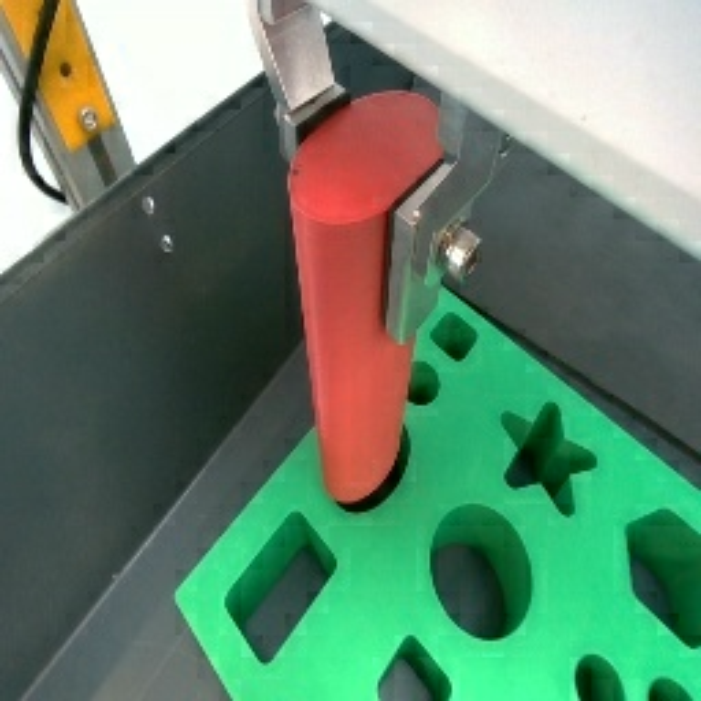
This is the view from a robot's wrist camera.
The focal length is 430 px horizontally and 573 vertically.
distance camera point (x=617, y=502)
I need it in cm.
23.7
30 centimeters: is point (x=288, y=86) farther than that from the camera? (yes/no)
no
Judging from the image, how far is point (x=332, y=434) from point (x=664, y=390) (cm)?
26.4
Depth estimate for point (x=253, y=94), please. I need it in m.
0.270
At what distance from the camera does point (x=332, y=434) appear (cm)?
18.3
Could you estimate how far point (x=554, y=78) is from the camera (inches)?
2.6
